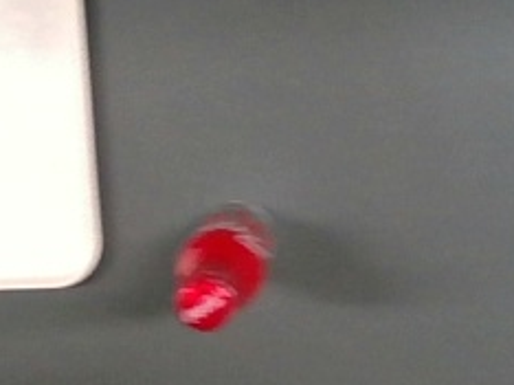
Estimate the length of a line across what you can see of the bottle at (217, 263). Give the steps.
Actual size ~ 5.3 cm
Edge pixels: (185, 242), (258, 291)
Apparent size = sqrt((258 - 185)**2 + (291 - 242)**2) = 88 px
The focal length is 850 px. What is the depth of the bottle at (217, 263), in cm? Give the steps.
Depth = focal length * actual size / apparent size = 850 * 5.3 / 88 = 51.2 cm
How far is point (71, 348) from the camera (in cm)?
63.2
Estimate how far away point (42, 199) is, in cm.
61.9
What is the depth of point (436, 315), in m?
0.62
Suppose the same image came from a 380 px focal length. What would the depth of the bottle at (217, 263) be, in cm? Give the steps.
Depth = focal length * actual size / apparent size = 380 * 5.3 / 88 = 22.9 cm
